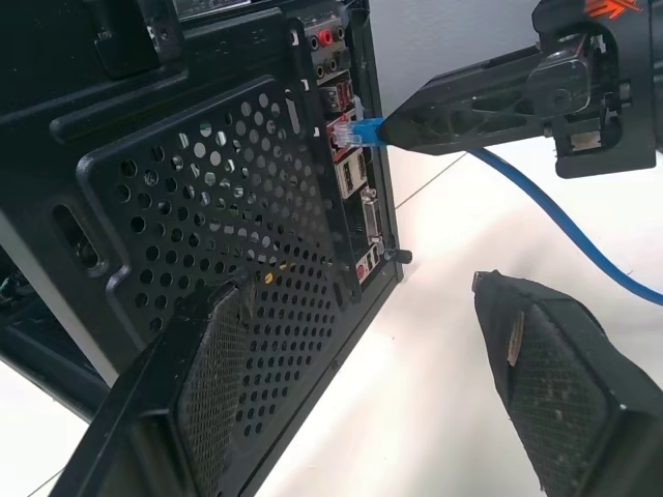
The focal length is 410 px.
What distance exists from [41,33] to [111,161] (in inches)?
1.26

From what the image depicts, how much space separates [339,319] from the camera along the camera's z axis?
0.772 ft

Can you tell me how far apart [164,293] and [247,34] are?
0.10 metres

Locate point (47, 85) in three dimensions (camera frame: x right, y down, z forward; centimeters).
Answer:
(-6.8, -4.0, 9.7)

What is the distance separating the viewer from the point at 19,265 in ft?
0.34

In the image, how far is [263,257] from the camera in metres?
0.17

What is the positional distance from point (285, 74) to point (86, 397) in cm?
23.3

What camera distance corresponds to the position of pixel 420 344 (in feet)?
0.82

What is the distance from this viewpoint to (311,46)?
6.96 inches

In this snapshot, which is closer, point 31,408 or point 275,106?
point 275,106

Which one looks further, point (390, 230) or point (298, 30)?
point (390, 230)

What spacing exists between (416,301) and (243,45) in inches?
7.68

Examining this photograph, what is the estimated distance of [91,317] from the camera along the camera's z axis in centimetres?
11.3

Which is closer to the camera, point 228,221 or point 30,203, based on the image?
point 30,203

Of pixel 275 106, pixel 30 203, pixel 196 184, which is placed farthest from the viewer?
pixel 275 106

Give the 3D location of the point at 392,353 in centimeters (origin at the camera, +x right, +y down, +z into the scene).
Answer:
(3.7, 6.3, 24.8)

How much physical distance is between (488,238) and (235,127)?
23.7 centimetres

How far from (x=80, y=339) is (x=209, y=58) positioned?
0.10 meters

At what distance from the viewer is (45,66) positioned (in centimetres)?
9.6

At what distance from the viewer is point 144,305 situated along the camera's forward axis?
0.413 feet

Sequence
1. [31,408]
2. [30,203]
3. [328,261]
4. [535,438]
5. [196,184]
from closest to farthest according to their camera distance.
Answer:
1. [535,438]
2. [30,203]
3. [196,184]
4. [328,261]
5. [31,408]

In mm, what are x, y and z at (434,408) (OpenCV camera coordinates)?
(54, 82, 211)

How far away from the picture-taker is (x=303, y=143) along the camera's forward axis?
0.18 metres
